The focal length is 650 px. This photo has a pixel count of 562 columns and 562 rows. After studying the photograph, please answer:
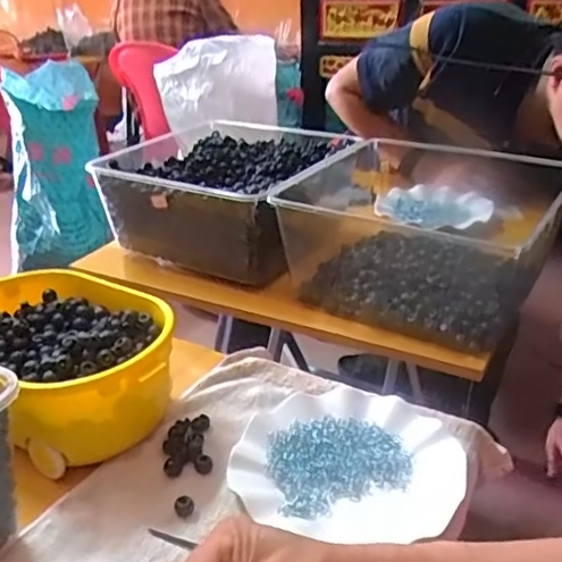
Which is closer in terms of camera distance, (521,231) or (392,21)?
(521,231)

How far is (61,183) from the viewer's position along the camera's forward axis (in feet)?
5.197

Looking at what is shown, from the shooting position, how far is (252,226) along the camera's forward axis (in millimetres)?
796

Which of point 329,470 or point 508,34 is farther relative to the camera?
point 508,34

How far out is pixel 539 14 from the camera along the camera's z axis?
1.677 m

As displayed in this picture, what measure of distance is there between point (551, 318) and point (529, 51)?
640 millimetres

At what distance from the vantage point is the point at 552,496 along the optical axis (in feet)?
3.851

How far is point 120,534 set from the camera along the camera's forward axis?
488mm

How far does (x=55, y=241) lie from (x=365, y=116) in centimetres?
92.8

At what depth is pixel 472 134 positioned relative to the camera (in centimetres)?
112.1

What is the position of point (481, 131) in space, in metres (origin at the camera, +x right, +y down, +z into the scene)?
(0.356, -0.265, 1.158)

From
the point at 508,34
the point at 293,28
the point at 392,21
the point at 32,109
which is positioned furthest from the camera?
the point at 293,28

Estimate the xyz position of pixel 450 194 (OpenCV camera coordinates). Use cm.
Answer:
(29.1, -14.8, 112.0)

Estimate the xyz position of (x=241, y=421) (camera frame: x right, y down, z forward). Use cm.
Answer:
(-3.7, 13.3, 60.6)

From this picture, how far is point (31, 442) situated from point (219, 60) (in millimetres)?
1184

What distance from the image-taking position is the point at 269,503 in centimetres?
49.9

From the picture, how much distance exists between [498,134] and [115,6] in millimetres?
1538

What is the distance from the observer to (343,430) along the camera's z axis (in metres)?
0.567

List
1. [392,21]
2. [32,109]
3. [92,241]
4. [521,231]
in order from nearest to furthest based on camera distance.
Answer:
[521,231] → [32,109] → [92,241] → [392,21]

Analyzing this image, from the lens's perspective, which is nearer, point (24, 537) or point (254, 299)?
point (24, 537)

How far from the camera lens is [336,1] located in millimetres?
1869

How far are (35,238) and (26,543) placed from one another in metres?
1.352

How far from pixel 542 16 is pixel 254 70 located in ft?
2.488
